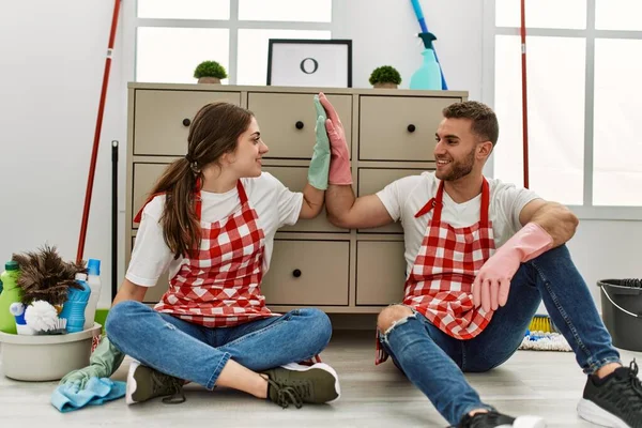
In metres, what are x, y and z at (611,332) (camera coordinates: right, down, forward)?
(1.09, 0.44, 2.41)

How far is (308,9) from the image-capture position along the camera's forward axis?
2840 mm

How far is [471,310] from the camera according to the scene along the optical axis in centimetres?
177

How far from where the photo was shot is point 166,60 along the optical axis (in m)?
2.82

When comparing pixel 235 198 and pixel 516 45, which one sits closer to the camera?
pixel 235 198

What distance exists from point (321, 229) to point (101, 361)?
85 cm

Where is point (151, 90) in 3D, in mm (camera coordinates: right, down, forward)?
(-582, -424, 2209)

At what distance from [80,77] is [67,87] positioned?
2.7 inches

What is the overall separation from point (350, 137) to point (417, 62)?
75 centimetres

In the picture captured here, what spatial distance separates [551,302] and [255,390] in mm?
757

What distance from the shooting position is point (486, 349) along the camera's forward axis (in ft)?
5.96

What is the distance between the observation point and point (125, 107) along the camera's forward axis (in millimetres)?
2770

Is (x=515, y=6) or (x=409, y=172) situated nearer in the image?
(x=409, y=172)

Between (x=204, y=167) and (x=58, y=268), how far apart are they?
1.64 ft

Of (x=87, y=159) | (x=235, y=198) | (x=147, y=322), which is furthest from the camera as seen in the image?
(x=87, y=159)

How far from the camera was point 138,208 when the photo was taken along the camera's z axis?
223cm

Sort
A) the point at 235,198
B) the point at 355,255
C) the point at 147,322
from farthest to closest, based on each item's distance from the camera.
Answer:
the point at 355,255
the point at 235,198
the point at 147,322

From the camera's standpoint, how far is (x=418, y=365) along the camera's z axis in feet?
4.70

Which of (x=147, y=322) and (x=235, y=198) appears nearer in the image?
(x=147, y=322)

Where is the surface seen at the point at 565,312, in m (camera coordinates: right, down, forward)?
(0.59, 0.24, 1.54)

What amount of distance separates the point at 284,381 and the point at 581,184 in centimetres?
198

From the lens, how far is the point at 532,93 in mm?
2936

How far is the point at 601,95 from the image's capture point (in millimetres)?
2980
